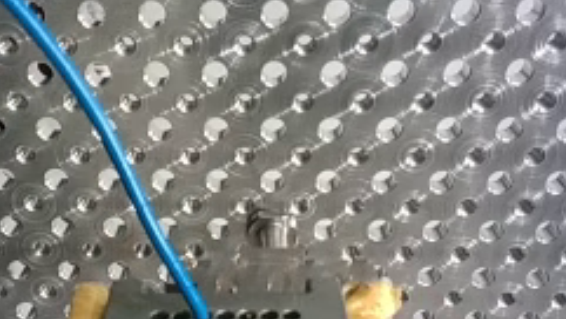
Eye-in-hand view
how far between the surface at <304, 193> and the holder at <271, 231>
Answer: 2.0 cm
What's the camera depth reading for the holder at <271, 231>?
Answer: 28.0 cm
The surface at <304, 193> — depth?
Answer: 28.5 cm
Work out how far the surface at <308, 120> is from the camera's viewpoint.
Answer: 27.2 cm
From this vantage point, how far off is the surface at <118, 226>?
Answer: 29.0 cm
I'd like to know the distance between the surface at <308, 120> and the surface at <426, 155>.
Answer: 4.8 cm
